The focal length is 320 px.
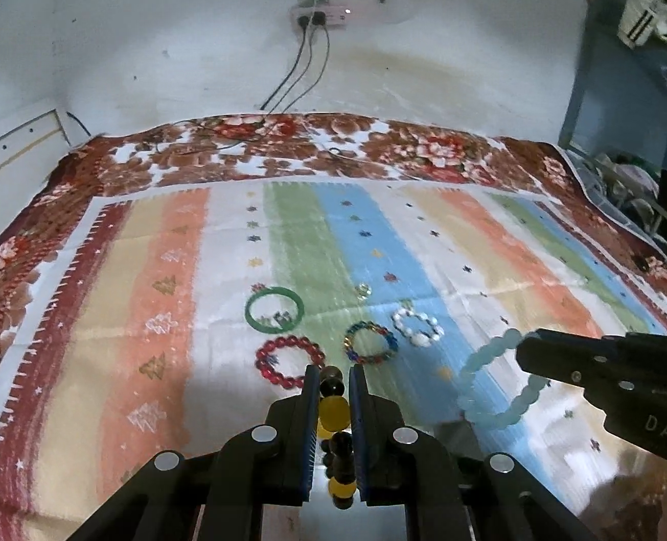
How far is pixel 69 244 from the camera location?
1.524ft

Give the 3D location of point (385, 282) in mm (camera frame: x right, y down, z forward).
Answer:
(76, 17, 455)

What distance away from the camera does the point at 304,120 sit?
0.98 metres

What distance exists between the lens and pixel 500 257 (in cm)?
55.4

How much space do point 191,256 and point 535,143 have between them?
4.462 ft

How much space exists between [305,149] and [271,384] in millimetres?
750

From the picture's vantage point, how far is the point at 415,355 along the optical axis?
0.35 metres

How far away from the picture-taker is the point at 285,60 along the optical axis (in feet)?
2.90

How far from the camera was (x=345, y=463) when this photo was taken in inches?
3.82

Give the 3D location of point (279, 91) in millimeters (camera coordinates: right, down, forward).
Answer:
(-183, -627, 952)

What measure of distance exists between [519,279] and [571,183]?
0.91 metres

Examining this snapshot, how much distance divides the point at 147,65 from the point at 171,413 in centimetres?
111.6

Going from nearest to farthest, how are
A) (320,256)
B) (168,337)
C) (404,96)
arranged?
(168,337), (320,256), (404,96)

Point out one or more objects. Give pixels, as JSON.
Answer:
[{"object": "yellow-and-dark bead bracelet", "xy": [334, 412]}]

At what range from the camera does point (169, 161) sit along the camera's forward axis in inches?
29.74

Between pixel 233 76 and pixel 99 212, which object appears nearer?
pixel 99 212

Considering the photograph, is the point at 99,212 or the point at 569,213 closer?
the point at 99,212

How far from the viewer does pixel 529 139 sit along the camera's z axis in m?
1.16
